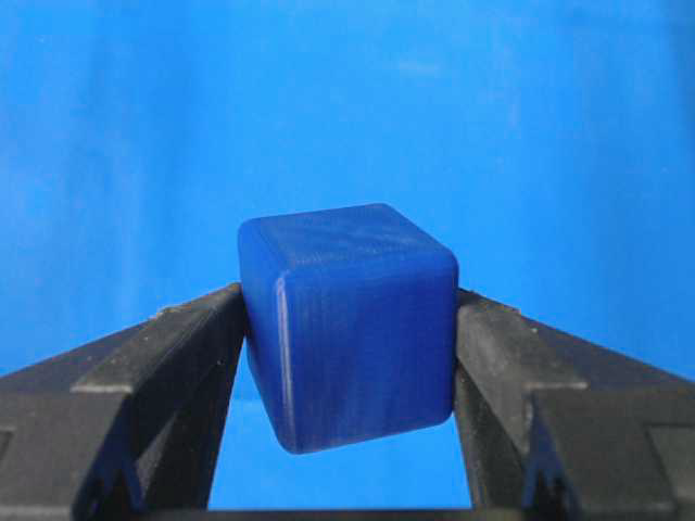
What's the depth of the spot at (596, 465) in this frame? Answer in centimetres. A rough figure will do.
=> Around 8 cm.
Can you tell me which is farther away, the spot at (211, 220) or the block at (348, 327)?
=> My answer is the spot at (211, 220).
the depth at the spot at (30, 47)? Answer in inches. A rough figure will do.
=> Around 16 in.
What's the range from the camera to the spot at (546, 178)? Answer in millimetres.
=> I'd estimate 424 mm.
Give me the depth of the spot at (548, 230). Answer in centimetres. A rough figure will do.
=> 41 cm or so.
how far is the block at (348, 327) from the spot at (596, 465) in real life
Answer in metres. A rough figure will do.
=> approx 0.05 m
